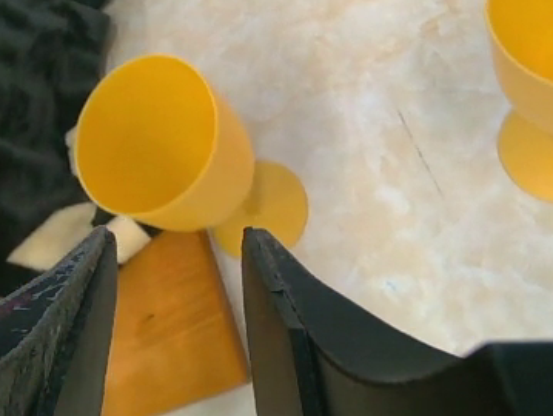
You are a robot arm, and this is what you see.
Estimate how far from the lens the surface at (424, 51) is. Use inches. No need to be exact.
17 in
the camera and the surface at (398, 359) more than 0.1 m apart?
nope
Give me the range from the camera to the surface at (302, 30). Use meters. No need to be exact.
0.46 m
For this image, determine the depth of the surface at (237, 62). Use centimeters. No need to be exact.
48 cm
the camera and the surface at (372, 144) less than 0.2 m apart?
nope
